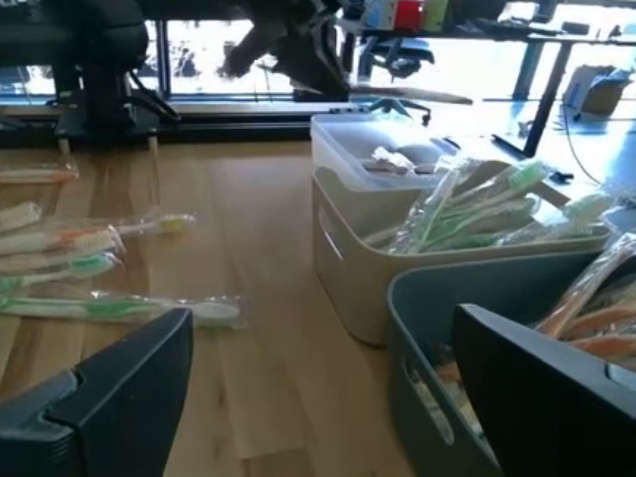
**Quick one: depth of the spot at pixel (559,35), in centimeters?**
249.8 centimeters

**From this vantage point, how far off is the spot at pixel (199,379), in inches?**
11.4 inches

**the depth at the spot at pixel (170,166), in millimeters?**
558 millimeters

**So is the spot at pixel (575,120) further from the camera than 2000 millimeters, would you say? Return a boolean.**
True

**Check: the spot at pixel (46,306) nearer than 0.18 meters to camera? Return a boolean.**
False

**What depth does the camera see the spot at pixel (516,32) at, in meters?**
2.424 meters

